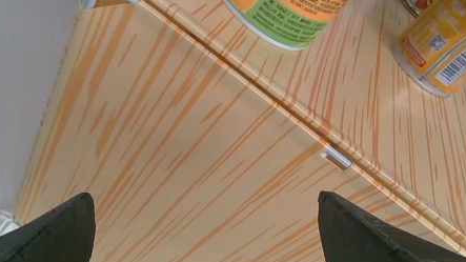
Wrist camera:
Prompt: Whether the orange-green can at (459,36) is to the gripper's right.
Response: yes

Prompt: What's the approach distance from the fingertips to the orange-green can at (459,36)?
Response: 0.169m

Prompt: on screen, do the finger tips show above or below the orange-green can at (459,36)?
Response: below

